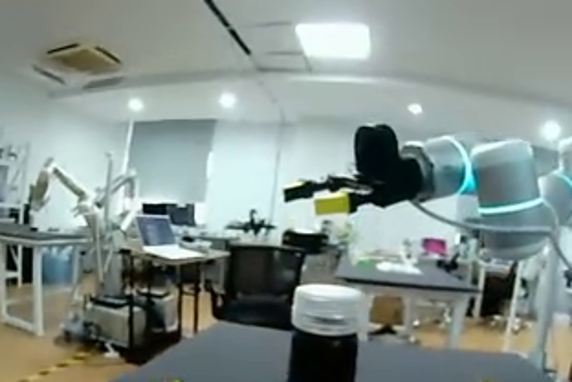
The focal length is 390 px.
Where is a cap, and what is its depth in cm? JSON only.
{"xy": [327, 309], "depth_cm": 19.9}
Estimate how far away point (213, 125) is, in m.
5.043
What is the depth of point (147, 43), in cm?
291.4
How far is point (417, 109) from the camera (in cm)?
406.4
